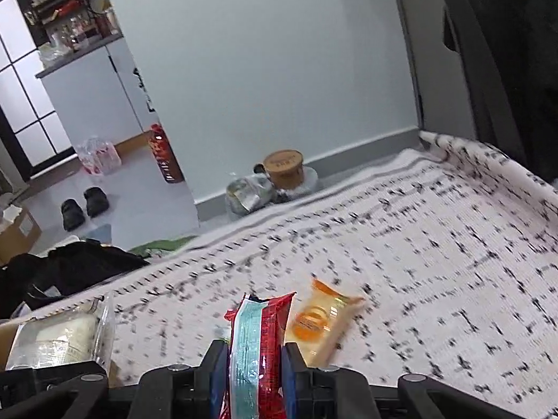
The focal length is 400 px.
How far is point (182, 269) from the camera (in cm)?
44.7
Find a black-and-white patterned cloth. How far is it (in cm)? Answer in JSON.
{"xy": [494, 289], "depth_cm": 28.0}
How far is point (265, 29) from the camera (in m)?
1.15
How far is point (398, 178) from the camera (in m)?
0.43
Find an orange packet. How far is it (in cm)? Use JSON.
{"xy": [319, 325], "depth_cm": 29.5}
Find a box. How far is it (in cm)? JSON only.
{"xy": [17, 233], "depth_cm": 173.0}
